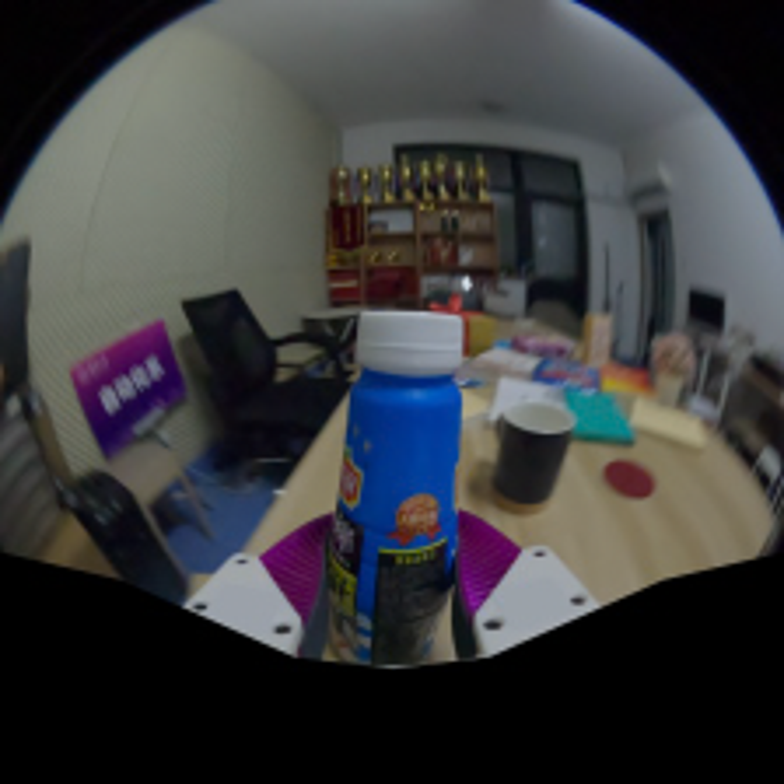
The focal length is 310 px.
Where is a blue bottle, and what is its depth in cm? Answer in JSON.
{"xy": [404, 474], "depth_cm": 8.5}
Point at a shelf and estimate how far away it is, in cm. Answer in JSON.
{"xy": [414, 218], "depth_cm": 277.9}
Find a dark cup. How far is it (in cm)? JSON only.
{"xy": [530, 449], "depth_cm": 27.7}
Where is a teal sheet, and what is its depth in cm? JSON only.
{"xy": [600, 418], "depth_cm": 46.2}
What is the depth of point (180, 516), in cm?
107.3
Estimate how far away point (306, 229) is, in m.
2.42
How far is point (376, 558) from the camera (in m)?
0.09
